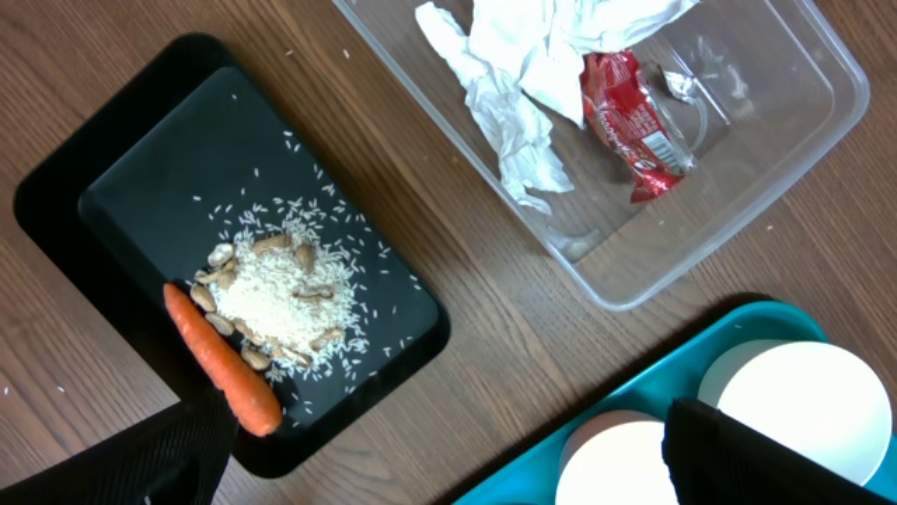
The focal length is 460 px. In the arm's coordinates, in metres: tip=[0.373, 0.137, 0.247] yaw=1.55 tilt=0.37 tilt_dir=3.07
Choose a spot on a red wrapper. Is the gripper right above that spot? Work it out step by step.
Red wrapper: at (621, 112)
Going straight down, the gripper lands at: (442, 268)
Gap right in the picture ~ 0.121 m
Gap up in the picture ~ 0.112 m
Picture right, in the arm's axes = (cos(yaw), sin(yaw)) = (cos(1.55), sin(1.55)) = (0.021, 1.000)
Picture up, in the arm's axes = (-sin(yaw), cos(yaw)) = (-1.000, 0.021)
Move = gap right * picture right + gap up * picture up = 0.121 * (0.021, 1.000) + 0.112 * (-1.000, 0.021) = (-0.109, 0.123) m
Goal = tip + move = (0.373, 0.137) + (-0.109, 0.123) = (0.264, 0.260) m
Distance to move = sqrt((-0.109)**2 + 0.123**2) = 0.164 m
Lined up (within 0.02 m)? 0.164 >= 0.02, so no
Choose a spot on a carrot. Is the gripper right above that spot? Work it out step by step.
Carrot: at (254, 404)
Going straight down, the gripper lands at: (442, 268)
Gap right in the picture ~ -0.135 m
Gap up in the picture ~ -0.097 m
Picture right, in the arm's axes = (cos(yaw), sin(yaw)) = (cos(1.55), sin(1.55)) = (0.021, 1.000)
Picture up, in the arm's axes = (-sin(yaw), cos(yaw)) = (-1.000, 0.021)
Move = gap right * picture right + gap up * picture up = -0.135 * (0.021, 1.000) + (-0.097) * (-1.000, 0.021) = (0.094, -0.137) m
Goal = tip + move = (0.373, 0.137) + (0.094, -0.137) = (0.467, 0.000) m
Distance to move = sqrt(0.094**2 + (-0.137)**2) = 0.166 m
Lined up (within 0.02 m)? 0.166 >= 0.02, so no
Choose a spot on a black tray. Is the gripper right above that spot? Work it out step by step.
Black tray: at (175, 142)
Going straight down, the gripper lands at: (442, 268)
Gap right in the picture ~ -0.196 m
Gap up in the picture ~ 0.092 m
Picture right, in the arm's axes = (cos(yaw), sin(yaw)) = (cos(1.55), sin(1.55)) = (0.021, 1.000)
Picture up, in the arm's axes = (-sin(yaw), cos(yaw)) = (-1.000, 0.021)
Move = gap right * picture right + gap up * picture up = -0.196 * (0.021, 1.000) + 0.092 * (-1.000, 0.021) = (-0.096, -0.194) m
Goal = tip + move = (0.373, 0.137) + (-0.096, -0.194) = (0.277, -0.057) m
Distance to move = sqrt((-0.096)**2 + (-0.194)**2) = 0.216 m
Lined up (within 0.02 m)? 0.216 >= 0.02, so no
